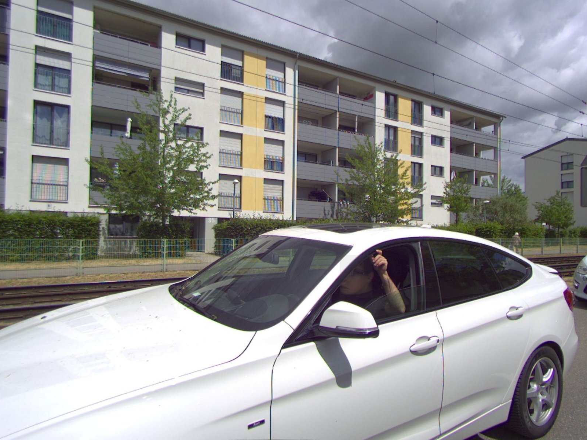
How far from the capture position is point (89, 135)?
19.3 metres

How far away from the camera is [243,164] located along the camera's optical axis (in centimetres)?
2411

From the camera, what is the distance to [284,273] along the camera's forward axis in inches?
126

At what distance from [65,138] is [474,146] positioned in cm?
3940

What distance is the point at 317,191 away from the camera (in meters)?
28.7

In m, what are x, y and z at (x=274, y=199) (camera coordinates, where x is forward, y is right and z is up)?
(25.55, -1.36, 1.37)

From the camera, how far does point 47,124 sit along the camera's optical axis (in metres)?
18.4

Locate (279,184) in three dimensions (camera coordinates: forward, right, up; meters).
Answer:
(25.82, -1.02, 2.41)

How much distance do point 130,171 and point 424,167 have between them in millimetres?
26699

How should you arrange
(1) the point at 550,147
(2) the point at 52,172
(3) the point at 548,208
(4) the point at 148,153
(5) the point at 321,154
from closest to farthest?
(4) the point at 148,153 → (2) the point at 52,172 → (5) the point at 321,154 → (3) the point at 548,208 → (1) the point at 550,147

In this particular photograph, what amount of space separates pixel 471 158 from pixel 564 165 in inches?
1212

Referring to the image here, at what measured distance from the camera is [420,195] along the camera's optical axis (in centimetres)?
3355

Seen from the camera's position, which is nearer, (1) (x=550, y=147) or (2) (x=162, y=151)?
(2) (x=162, y=151)

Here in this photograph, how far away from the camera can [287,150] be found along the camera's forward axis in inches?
1024

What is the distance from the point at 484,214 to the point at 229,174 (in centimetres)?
2426

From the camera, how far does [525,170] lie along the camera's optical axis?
204ft

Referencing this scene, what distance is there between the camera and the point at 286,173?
25.9 meters

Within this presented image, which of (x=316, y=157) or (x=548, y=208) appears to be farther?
(x=548, y=208)

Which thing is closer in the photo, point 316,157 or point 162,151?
point 162,151

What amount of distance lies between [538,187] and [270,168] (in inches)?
2138

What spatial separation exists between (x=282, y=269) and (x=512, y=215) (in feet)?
115

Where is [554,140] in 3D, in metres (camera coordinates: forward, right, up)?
(58.79, 40.84, 12.03)

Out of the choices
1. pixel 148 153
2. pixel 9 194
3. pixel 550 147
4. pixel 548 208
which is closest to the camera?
pixel 148 153
